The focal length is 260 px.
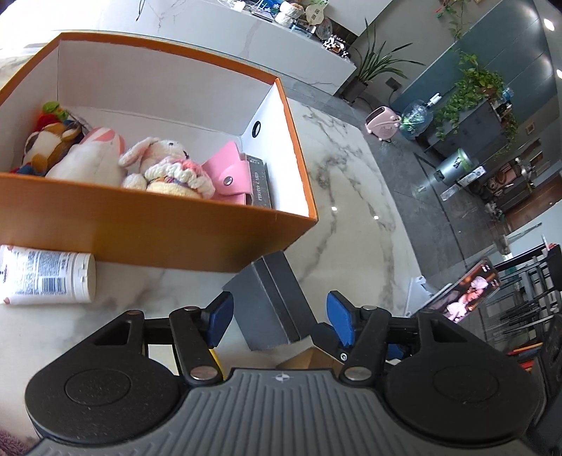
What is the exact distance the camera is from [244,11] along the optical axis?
111.2 centimetres

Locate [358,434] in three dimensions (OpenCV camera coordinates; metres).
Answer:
(0.016, 0.041, 0.041)

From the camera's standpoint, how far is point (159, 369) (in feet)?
0.187

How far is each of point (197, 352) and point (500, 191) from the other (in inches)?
205.70

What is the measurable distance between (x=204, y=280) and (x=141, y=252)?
74 mm

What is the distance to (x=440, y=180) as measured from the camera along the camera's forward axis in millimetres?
2302

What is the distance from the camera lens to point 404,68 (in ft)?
5.827

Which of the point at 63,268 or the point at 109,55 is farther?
the point at 109,55

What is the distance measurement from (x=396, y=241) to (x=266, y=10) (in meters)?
1.689

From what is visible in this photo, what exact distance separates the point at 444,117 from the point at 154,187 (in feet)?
9.219

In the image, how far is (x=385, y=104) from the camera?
7.110ft

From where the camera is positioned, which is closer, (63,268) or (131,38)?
(63,268)

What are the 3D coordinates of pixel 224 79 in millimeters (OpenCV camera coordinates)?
(-70, -191, 278)

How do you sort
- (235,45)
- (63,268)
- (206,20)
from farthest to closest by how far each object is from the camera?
(235,45), (206,20), (63,268)

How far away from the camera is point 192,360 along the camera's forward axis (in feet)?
0.214

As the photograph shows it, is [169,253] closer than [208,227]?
No

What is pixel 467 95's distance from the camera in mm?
1786

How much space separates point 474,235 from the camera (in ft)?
7.390

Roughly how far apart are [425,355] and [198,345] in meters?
0.067

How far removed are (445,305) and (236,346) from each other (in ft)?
1.007

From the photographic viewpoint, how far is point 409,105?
6.928 feet

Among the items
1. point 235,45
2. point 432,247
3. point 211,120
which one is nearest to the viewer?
point 211,120

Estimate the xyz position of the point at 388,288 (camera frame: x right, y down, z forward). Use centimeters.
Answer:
(17.2, 8.6, 39.2)
